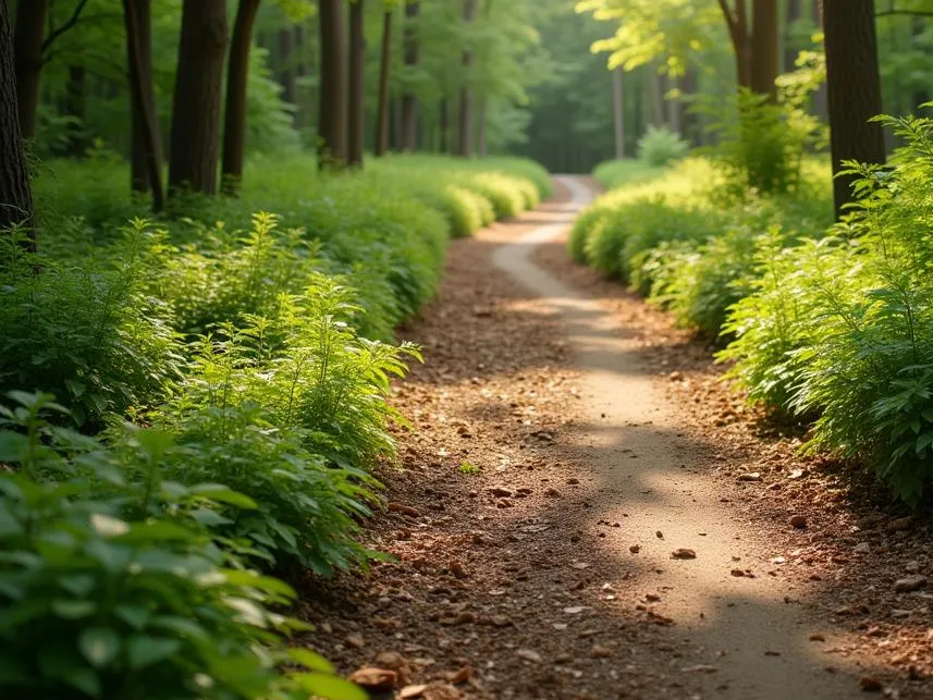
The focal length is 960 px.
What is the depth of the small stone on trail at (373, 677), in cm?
361.1
